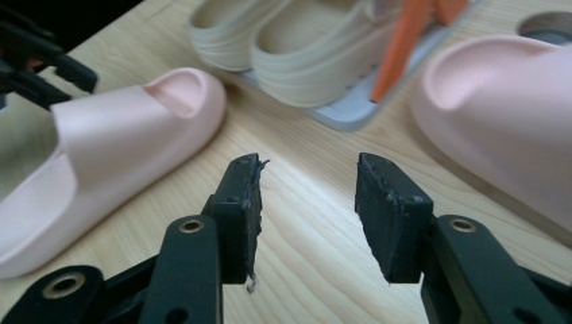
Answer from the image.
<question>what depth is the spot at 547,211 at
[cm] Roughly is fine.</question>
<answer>17 centimetres</answer>
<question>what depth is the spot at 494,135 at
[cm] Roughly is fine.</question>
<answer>17 centimetres</answer>
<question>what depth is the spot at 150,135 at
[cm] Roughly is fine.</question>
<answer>24 centimetres</answer>
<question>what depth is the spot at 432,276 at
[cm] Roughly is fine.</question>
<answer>7 centimetres</answer>
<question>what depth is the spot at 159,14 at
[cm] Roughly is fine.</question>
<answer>47 centimetres</answer>
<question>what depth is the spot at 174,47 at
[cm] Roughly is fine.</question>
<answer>39 centimetres</answer>
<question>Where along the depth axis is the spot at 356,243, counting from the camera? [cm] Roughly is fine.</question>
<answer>19 centimetres</answer>
